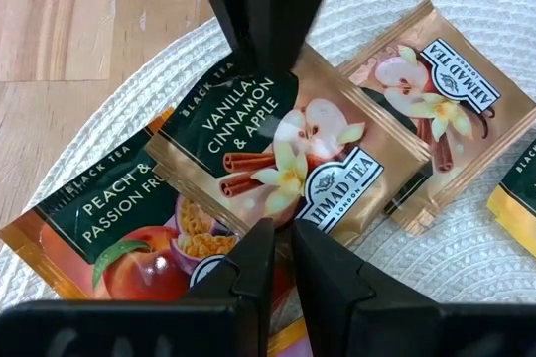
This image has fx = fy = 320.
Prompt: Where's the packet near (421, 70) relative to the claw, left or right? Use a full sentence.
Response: In the photo, the packet near (421, 70) is found to the right of the gripper.

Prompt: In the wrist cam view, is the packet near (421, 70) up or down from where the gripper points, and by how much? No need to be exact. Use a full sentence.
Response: According to the wrist camera, the packet near (421, 70) sits relative to the claw's center line at 5 centimeters up.

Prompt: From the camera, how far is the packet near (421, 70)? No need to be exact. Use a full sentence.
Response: Relative to the camera, the packet near (421, 70) sits at a depth of 11 centimeters.

